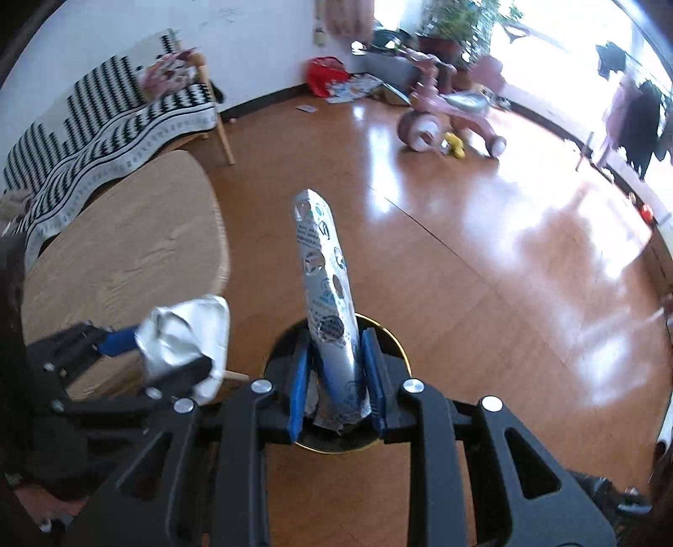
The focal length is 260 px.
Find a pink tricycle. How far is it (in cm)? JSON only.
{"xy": [419, 128], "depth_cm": 105.6}
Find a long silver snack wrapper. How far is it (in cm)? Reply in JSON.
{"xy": [330, 312], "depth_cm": 11.4}
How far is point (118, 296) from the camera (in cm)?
26.9
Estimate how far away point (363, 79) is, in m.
1.761
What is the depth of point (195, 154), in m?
1.341
